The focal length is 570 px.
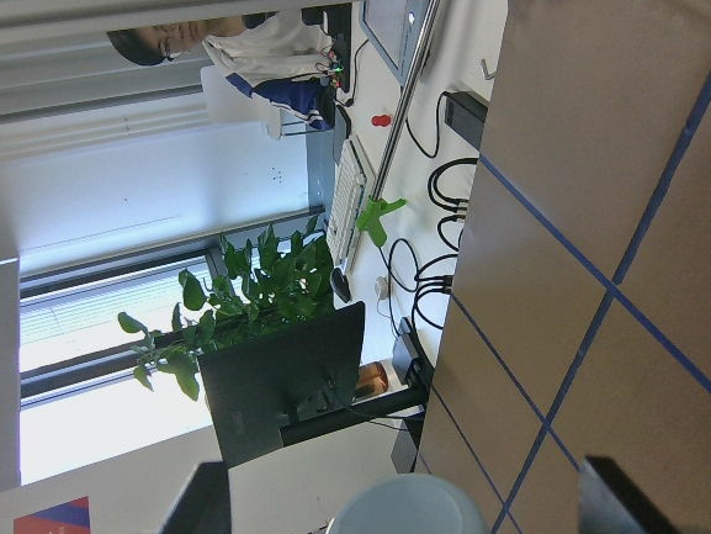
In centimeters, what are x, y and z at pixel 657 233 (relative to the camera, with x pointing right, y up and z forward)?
(24.8, 2.7, 46.9)

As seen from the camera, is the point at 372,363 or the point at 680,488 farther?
the point at 372,363

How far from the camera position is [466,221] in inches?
29.93

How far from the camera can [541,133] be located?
57.3 centimetres

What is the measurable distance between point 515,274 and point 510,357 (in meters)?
0.12

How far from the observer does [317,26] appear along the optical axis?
1.51 meters

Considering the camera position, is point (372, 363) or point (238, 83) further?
point (238, 83)

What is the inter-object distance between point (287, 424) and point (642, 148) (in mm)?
933

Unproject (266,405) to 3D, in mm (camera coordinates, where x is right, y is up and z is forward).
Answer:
(-178, -277, 1152)

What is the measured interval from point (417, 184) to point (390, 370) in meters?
0.60

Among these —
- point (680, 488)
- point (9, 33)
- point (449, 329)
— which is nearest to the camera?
point (9, 33)

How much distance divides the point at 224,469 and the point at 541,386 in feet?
2.01

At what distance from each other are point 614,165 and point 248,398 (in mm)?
825

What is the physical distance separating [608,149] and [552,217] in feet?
0.35

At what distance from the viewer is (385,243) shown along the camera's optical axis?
1270mm

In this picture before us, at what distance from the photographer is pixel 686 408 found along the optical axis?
1.597 feet

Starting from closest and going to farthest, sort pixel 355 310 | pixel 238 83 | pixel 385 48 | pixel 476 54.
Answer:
pixel 476 54
pixel 385 48
pixel 355 310
pixel 238 83

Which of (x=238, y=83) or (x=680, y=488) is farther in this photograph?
(x=238, y=83)

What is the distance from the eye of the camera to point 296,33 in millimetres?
1523

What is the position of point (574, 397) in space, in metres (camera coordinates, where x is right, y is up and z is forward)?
(0.243, -0.145, 0.634)

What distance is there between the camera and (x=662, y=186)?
0.45 meters

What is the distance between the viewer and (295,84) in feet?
5.37

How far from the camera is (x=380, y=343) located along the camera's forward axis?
58.03 inches
